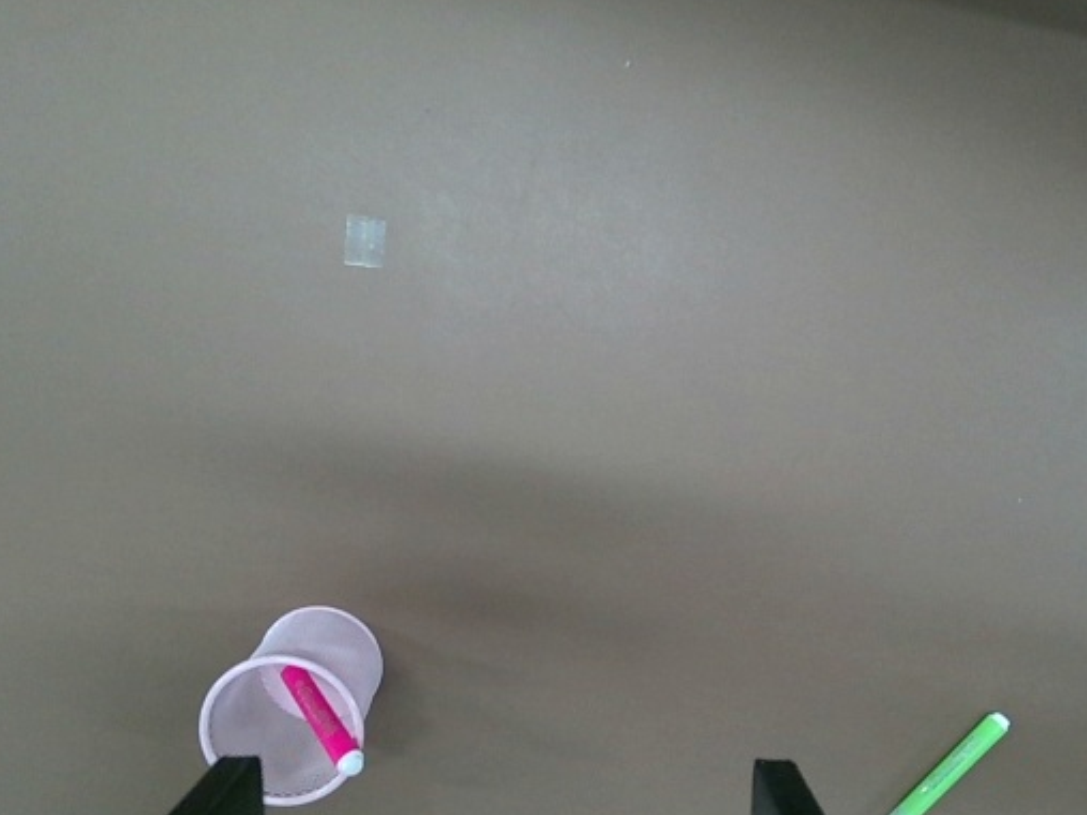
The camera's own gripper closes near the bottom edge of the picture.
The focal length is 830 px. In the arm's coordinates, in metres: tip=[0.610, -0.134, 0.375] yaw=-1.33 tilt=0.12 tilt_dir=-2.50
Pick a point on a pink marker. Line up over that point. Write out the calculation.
Pink marker: at (334, 739)
Spot straight below the gripper: (520, 448)
Offset right in the image ≈ -0.107 m
Offset up in the image ≈ -0.144 m
Image right, in the arm's axes = (cos(yaw), sin(yaw)) = (cos(-1.33), sin(-1.33)) = (0.238, -0.971)
Image up, in the arm's axes = (-sin(yaw), cos(yaw)) = (0.971, 0.238)
Move = offset right × image right + offset up × image up = -0.107 × (0.238, -0.971) + (-0.144) × (0.971, 0.238) = (-0.165, 0.070) m
Goal = tip + move = (0.610, -0.134) + (-0.165, 0.070) = (0.445, -0.064) m
Length of the move = √((-0.165)² + 0.070²) = 0.179 m
Lined up already (within 0.02 m)? 0.179 ≥ 0.02, so no
